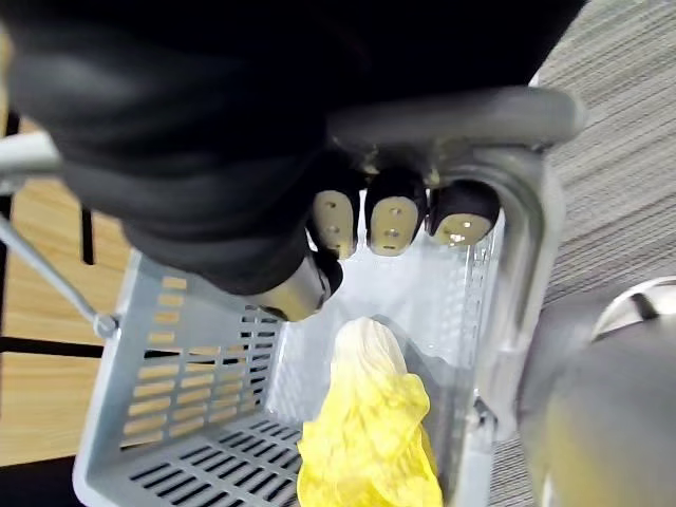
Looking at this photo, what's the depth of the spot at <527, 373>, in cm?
17.4 centimetres.
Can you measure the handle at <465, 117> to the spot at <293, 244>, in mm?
45 millimetres.
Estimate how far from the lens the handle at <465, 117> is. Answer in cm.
5.9 centimetres.
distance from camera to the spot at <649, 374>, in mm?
155 millimetres.
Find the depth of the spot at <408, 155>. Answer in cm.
7.6 centimetres.
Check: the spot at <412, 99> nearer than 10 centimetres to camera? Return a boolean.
True
